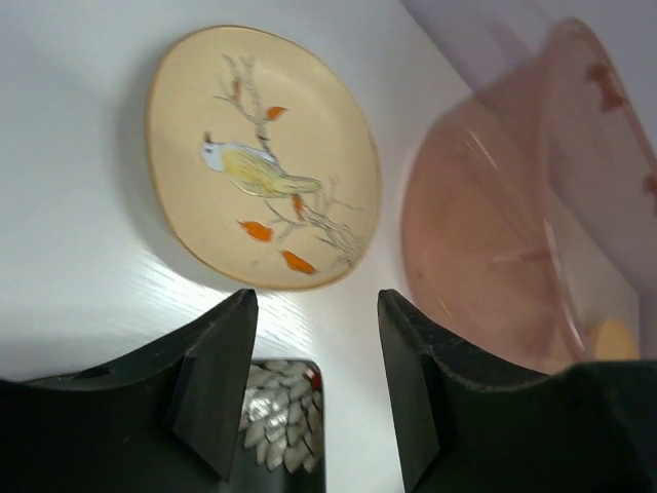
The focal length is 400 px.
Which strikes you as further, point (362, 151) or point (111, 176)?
point (362, 151)

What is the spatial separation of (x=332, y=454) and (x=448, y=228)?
211 millimetres

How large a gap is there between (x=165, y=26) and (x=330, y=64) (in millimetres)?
149

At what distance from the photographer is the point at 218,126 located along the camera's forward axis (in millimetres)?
289

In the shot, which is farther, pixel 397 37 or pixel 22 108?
pixel 397 37

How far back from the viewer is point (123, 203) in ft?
0.80

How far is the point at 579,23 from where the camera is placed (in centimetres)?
35.9

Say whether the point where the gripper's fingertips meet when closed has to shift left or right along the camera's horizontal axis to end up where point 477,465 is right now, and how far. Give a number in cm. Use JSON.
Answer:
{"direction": "right", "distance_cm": 2.7}

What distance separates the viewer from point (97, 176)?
23.6 centimetres

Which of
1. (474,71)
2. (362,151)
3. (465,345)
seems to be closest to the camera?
(465,345)

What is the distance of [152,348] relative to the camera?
9.0cm

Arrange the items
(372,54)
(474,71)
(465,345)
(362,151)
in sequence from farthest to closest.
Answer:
(474,71)
(372,54)
(362,151)
(465,345)

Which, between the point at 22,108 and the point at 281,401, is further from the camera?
the point at 281,401

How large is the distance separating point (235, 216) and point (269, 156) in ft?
0.19

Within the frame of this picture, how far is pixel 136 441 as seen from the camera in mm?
61

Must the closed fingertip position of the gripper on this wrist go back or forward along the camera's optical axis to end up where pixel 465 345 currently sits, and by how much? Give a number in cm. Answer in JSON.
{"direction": "back", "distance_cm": 5.9}

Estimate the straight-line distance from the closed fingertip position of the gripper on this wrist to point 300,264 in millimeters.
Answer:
157

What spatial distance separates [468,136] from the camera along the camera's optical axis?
0.49 metres

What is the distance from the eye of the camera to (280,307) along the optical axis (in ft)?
0.98

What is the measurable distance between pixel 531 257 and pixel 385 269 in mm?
136

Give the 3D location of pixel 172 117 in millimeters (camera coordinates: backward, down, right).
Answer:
(-266, -90, -105)

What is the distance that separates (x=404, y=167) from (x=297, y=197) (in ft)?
0.48

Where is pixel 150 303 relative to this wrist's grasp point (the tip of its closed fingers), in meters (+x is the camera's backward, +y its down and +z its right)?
(-0.094, 0.015, -0.105)

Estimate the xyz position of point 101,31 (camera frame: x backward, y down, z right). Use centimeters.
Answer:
(-25.0, -13.9, -14.5)

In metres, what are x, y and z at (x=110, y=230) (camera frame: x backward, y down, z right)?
(-0.236, -0.013, -0.131)

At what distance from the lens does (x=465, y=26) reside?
0.46 metres

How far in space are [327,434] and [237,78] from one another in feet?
0.93
